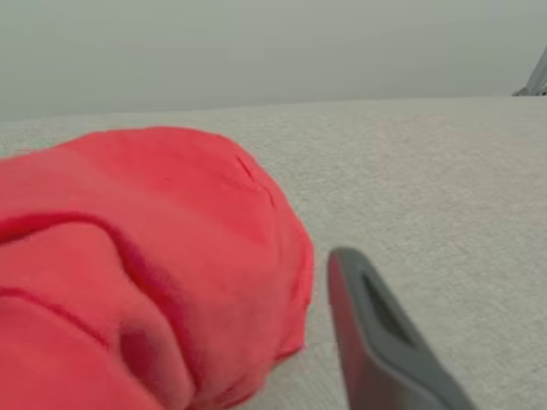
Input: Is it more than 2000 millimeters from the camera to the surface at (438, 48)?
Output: no
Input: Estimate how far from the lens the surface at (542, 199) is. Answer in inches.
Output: 16.4
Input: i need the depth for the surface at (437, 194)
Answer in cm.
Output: 38.8
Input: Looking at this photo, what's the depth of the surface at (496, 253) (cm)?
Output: 34.7
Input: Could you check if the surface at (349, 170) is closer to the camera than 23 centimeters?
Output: no
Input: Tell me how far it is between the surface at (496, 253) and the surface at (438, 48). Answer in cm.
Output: 75.0
